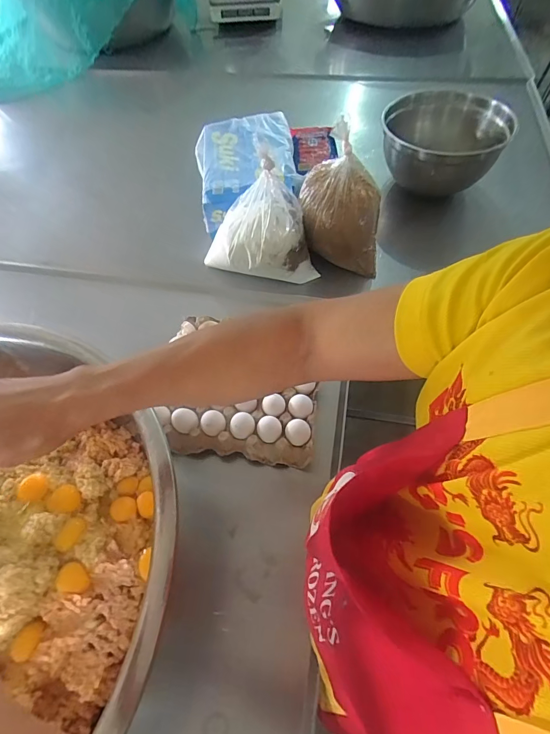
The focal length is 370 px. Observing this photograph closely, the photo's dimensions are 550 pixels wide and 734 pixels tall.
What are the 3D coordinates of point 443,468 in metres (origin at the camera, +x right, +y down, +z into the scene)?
(0.109, 0.066, 0.241)

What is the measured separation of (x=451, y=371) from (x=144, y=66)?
1.90m

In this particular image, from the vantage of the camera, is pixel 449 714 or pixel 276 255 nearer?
pixel 449 714

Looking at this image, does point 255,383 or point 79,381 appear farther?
point 255,383

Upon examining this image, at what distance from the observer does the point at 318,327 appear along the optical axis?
33.8 cm

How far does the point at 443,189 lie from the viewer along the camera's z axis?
1007 millimetres

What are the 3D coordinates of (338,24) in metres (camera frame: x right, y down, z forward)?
(0.350, -1.900, 2.072)

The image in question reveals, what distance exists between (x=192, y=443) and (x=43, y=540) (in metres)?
0.25

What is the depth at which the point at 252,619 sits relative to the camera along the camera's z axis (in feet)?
1.72

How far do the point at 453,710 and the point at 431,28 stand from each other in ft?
8.34

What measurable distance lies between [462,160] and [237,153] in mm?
559

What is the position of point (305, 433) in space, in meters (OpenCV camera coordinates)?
(0.050, 0.109, 0.618)

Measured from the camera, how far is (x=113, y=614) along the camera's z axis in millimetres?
445

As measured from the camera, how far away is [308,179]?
0.81 metres

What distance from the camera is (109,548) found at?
1.574 feet

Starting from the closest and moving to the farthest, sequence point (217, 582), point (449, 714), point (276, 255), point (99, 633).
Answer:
point (449, 714) < point (99, 633) < point (217, 582) < point (276, 255)

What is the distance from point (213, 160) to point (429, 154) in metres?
0.53

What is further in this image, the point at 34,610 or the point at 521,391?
the point at 34,610

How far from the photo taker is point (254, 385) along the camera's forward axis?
1.222ft

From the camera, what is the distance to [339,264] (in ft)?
2.89

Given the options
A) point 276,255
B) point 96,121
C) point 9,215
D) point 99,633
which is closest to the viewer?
point 99,633

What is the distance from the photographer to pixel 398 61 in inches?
63.47

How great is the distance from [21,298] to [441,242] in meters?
1.21
